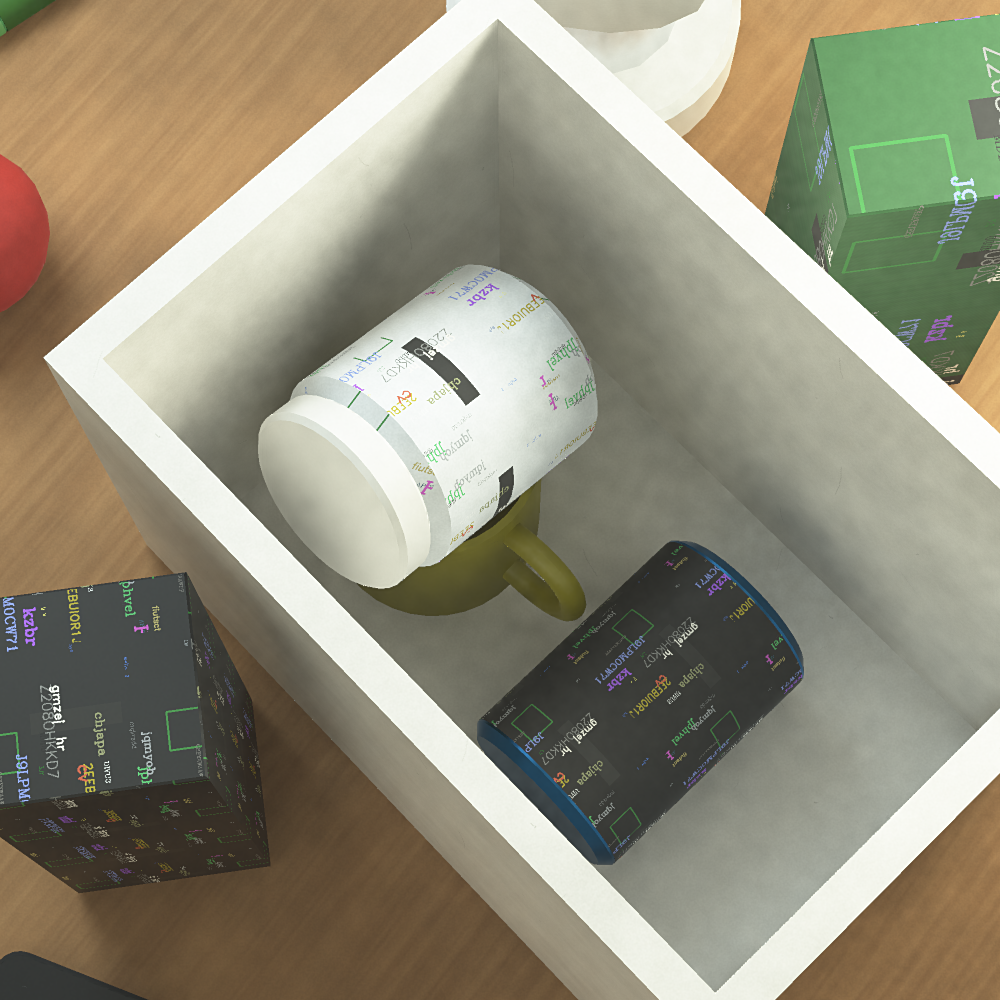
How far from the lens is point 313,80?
3.303 ft

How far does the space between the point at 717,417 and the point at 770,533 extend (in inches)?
2.92

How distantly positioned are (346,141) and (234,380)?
120 millimetres

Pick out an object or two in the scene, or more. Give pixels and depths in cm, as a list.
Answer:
- box [902,179]: 77.9 cm
- can [642,699]: 84.9 cm

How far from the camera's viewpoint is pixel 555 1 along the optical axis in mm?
882

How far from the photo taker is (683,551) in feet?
2.878

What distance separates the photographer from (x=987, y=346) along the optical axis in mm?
970

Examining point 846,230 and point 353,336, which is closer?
point 846,230

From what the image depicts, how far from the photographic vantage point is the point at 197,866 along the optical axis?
34.75 inches

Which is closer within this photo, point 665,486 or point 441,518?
point 441,518

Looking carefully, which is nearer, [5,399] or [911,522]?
[911,522]

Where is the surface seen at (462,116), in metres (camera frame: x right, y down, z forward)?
(-0.013, -0.134, 0.813)

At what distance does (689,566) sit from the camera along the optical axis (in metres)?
0.870

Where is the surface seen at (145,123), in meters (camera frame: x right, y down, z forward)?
(-0.153, -0.162, 1.001)

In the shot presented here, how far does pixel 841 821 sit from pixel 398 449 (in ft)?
0.861

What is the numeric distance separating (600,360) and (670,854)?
0.671ft

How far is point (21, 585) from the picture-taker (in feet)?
3.090

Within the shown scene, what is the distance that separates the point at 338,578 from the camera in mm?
939
